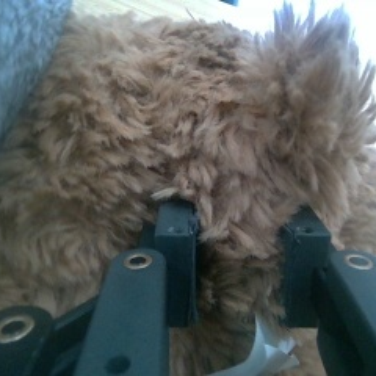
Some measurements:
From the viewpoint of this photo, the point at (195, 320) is 83 millimetres away.
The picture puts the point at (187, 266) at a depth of 79 millimetres.
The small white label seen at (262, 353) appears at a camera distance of 87 millimetres.
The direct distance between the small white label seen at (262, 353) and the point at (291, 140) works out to 55 millimetres.
